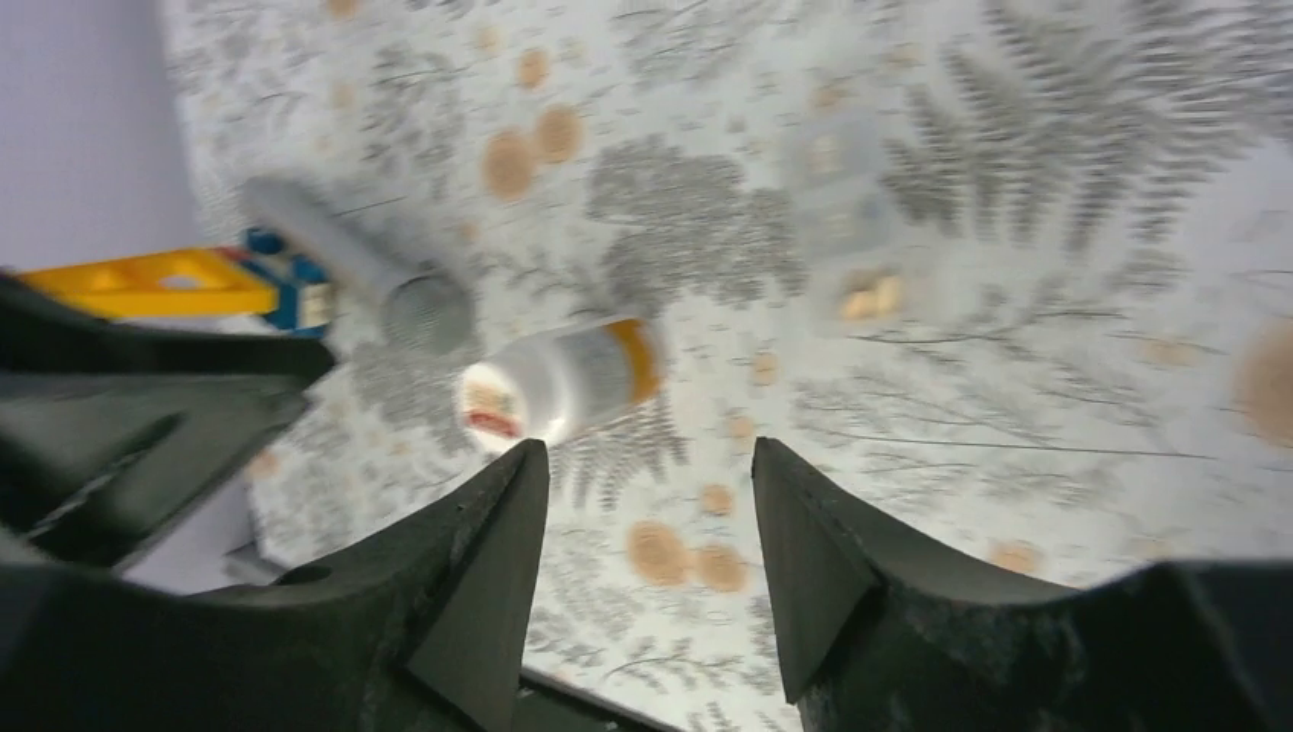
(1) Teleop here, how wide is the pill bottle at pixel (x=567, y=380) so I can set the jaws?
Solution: Best guess: 0.046 m.
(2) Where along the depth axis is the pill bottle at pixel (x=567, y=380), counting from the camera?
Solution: That's 0.278 m.
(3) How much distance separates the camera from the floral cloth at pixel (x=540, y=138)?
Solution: Its depth is about 0.361 m.
